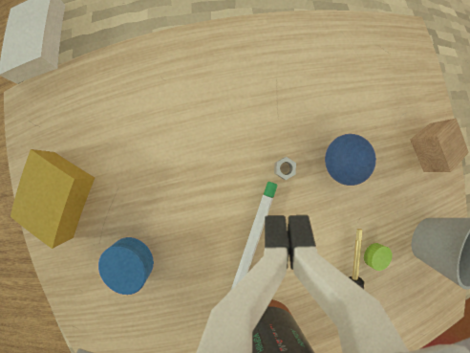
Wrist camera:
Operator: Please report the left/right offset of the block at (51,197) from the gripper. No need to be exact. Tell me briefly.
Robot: Just about 17 centimeters left.
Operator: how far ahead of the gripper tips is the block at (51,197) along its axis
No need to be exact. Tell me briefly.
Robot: 3 centimeters in the pointing direction.
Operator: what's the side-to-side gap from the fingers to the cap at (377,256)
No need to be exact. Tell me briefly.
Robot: Probably 10 centimeters right.
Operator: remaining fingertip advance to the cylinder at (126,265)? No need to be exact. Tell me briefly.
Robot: Looks like 3 centimeters.
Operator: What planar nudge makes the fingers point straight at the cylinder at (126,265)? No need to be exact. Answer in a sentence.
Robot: Move the gripper 11 centimeters left and 6 centimeters down.
